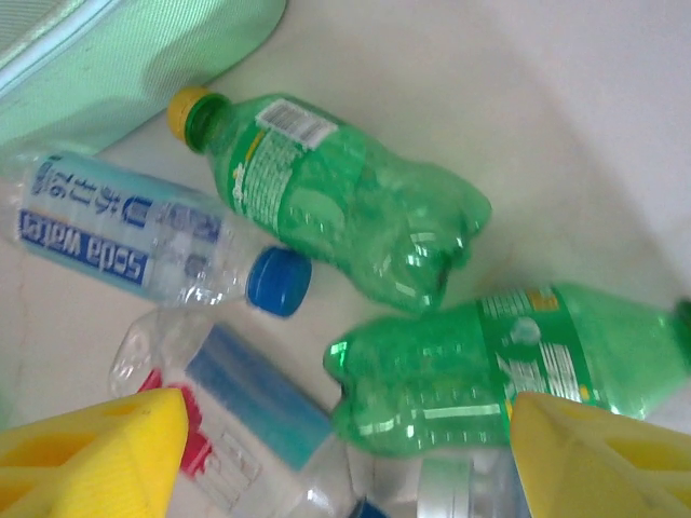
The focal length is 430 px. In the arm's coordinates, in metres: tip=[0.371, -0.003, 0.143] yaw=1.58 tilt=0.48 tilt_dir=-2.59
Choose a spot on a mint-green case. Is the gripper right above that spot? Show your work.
Mint-green case: at (108, 54)
Spot straight below the gripper: (400, 332)
Offset right in the picture ≈ -0.124 m
Offset up in the picture ≈ 0.115 m
Picture right, in the arm's axes = (cos(yaw), sin(yaw)) = (cos(1.58), sin(1.58)) = (-0.009, 1.000)
Picture up, in the arm's axes = (-sin(yaw), cos(yaw)) = (-1.000, -0.009)
Move = offset right × picture right + offset up × picture up = -0.124 × (-0.009, 1.000) + 0.115 × (-1.000, -0.009) = (-0.114, -0.125) m
New position = tip + move = (0.371, -0.003) + (-0.114, -0.125) = (0.257, -0.128) m
Length of the move = √((-0.114)² + (-0.125)²) = 0.169 m
Lined up (within 0.02 m)? 0.169 ≥ 0.02, so no
